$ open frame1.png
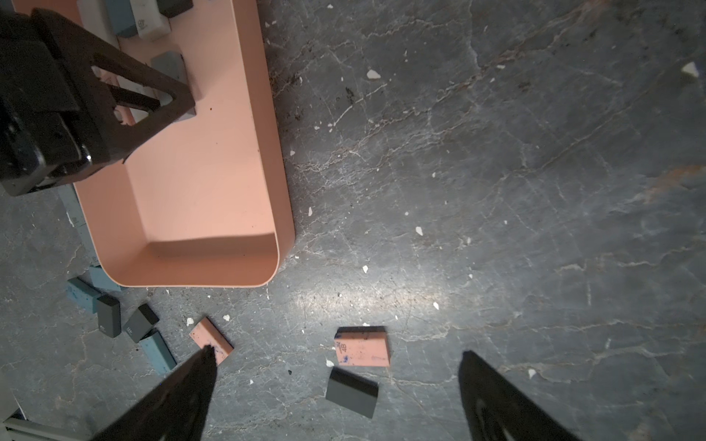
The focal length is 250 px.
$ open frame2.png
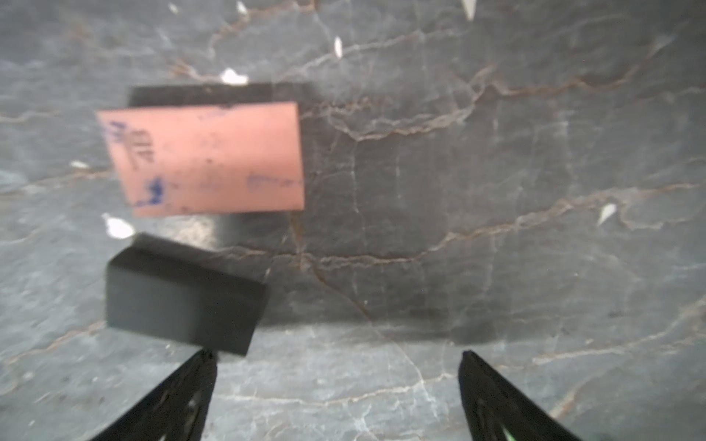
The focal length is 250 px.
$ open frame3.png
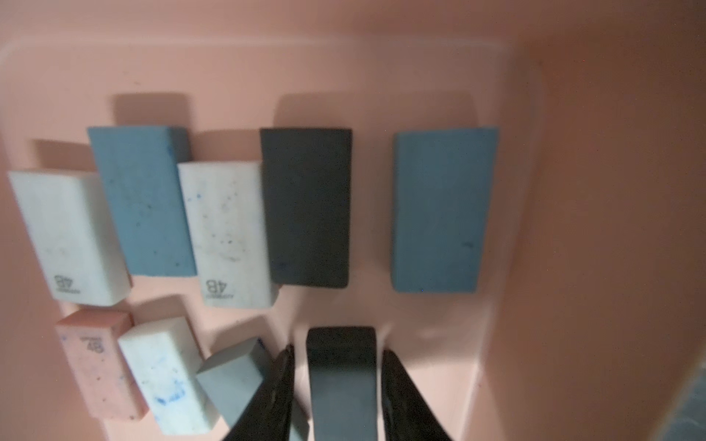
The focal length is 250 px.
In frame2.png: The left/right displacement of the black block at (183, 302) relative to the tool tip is 5.0cm left.
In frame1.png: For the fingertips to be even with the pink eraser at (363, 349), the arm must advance 7.8cm.
